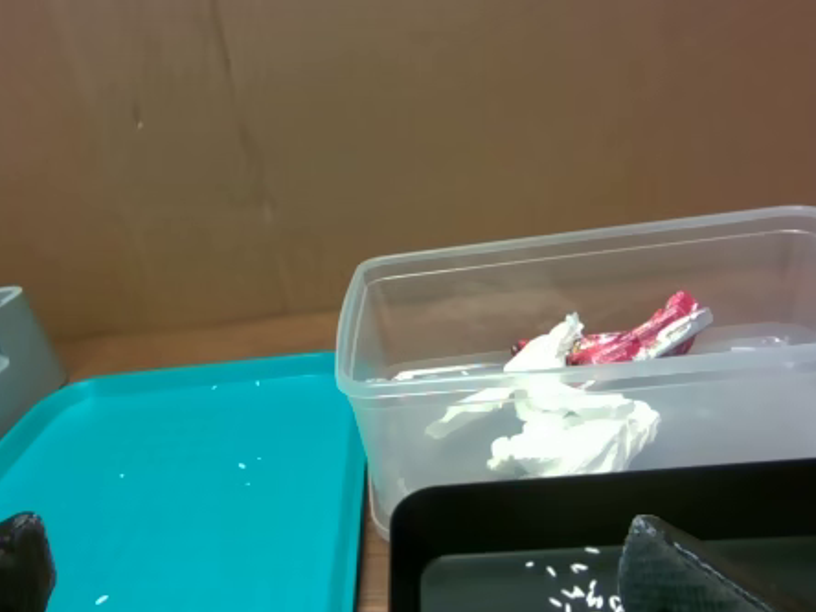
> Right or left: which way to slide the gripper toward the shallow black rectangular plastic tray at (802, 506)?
right
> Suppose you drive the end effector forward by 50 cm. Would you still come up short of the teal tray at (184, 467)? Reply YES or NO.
NO
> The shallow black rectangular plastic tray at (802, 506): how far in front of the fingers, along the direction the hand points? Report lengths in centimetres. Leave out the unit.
15.5
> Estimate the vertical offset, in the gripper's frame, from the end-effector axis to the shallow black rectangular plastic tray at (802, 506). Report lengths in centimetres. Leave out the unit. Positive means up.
-12.6
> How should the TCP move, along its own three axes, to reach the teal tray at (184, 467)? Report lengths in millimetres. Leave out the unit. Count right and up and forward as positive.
-109, -199, 278
